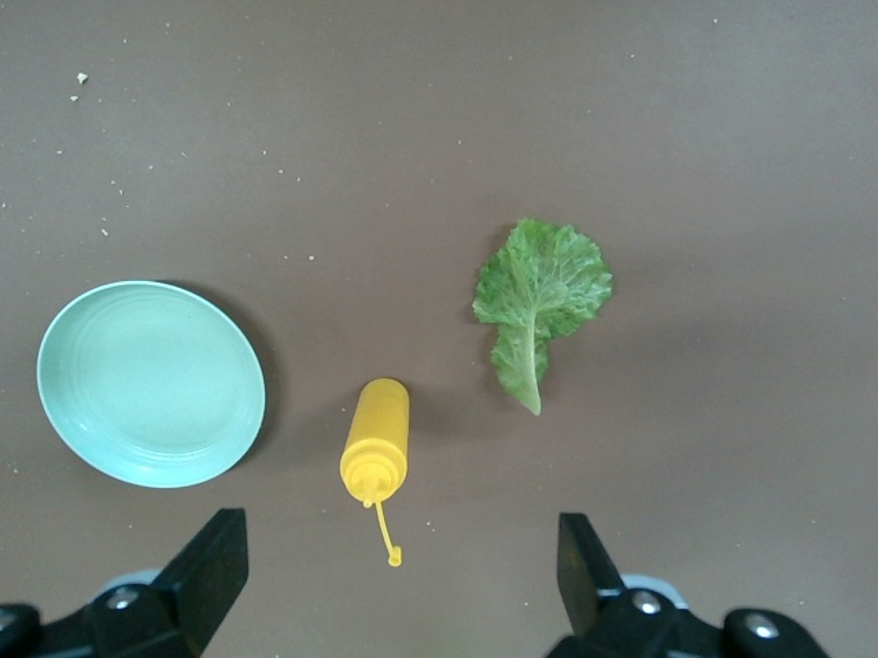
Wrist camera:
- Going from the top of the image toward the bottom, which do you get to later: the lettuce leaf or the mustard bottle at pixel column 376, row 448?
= the mustard bottle
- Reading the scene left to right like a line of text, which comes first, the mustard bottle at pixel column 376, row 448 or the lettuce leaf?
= the mustard bottle
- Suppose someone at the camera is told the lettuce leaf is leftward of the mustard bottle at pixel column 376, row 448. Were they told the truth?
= no
